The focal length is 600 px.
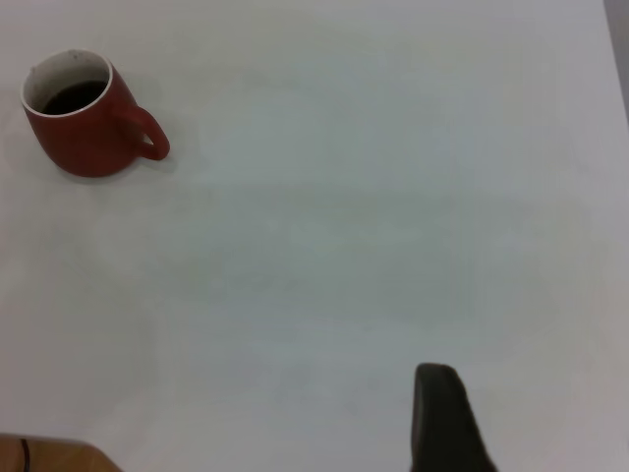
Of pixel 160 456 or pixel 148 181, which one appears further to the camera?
pixel 148 181

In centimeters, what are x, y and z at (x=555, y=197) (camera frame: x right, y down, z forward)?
(22.8, -4.1, 55.7)

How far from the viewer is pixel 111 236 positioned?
0.55 m

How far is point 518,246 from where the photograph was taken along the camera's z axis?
1.753 feet

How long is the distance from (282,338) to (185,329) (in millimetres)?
83

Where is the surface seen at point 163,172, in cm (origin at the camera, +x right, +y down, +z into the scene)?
(-14.1, -6.6, 58.0)

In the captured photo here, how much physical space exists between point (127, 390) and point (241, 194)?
202mm

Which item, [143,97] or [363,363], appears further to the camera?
[143,97]

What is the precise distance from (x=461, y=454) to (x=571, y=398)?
0.43 metres

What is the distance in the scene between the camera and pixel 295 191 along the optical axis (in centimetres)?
56.8

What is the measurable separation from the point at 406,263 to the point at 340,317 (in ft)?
0.26

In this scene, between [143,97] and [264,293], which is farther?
[143,97]

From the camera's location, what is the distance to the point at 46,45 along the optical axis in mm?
662

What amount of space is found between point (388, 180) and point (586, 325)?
0.21 m

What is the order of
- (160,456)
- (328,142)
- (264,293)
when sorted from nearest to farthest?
(160,456) → (264,293) → (328,142)

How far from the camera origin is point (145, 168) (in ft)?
1.91

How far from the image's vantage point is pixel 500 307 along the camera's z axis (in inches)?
19.98

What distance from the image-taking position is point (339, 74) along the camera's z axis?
63.5 cm

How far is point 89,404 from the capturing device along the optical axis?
1.564 feet

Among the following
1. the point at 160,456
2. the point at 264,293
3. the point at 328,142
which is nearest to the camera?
the point at 160,456

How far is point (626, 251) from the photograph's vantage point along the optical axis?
53.0cm

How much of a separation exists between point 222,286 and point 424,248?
0.18 meters

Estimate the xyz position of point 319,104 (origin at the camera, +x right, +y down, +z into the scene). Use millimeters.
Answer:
(11, -140, 616)
